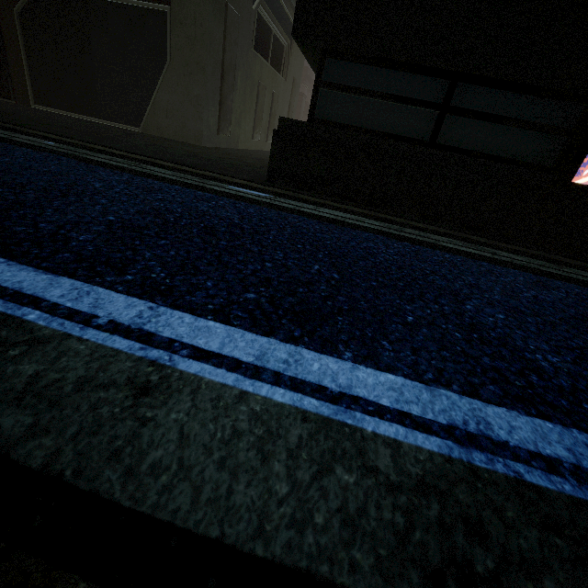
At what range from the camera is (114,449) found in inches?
29.5

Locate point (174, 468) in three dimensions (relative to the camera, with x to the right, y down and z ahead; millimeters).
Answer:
(-300, 436, 736)

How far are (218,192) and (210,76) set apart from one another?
743 centimetres

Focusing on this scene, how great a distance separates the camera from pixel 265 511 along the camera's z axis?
694 mm

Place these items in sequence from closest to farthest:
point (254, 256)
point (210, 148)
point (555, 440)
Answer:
point (555, 440)
point (254, 256)
point (210, 148)

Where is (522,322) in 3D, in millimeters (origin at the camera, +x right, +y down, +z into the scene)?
(1495, 189, 1925)

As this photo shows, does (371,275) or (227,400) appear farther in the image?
(371,275)

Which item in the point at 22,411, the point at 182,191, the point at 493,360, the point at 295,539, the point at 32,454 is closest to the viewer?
the point at 295,539

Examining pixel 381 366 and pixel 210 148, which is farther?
pixel 210 148

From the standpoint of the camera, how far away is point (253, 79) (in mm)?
11617

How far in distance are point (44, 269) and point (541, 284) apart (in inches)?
152

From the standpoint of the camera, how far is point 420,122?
4555mm

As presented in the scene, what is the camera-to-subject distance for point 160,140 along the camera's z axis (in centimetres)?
835

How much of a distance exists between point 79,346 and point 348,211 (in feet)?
13.2

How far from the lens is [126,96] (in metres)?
9.29

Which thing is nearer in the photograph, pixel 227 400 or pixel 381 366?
pixel 227 400

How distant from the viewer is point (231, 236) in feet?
7.61

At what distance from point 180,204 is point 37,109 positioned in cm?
1093

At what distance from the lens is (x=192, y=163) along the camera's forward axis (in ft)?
17.5

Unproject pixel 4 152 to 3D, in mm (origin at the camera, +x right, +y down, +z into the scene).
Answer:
(-3306, -1609, 3354)

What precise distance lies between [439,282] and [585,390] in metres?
1.11

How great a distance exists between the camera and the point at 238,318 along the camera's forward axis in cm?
134

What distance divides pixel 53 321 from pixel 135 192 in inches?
89.4
